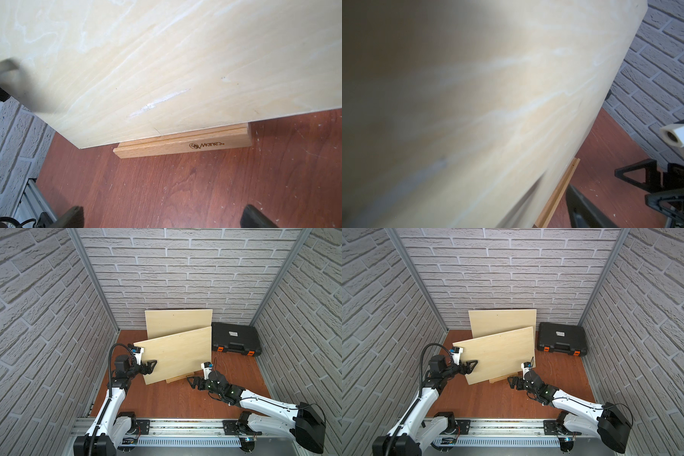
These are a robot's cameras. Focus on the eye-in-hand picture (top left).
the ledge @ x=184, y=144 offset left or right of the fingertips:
2.6 centimetres to the right
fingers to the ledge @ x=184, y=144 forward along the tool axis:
11.5 centimetres
